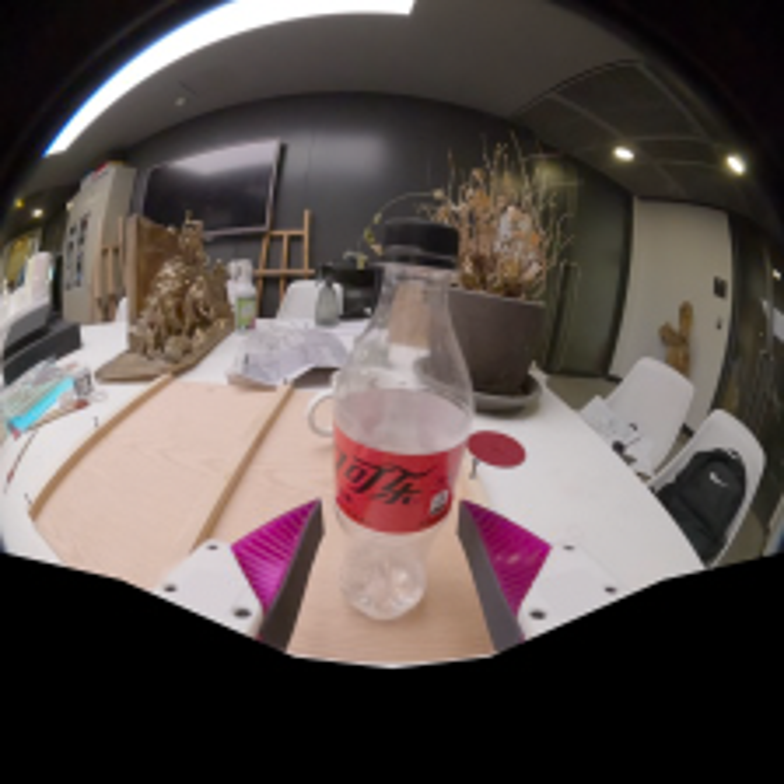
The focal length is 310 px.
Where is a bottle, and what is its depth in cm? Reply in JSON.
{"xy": [404, 400], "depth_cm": 11.0}
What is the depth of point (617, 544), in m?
0.241
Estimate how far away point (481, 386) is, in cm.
53.2
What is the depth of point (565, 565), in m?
0.079
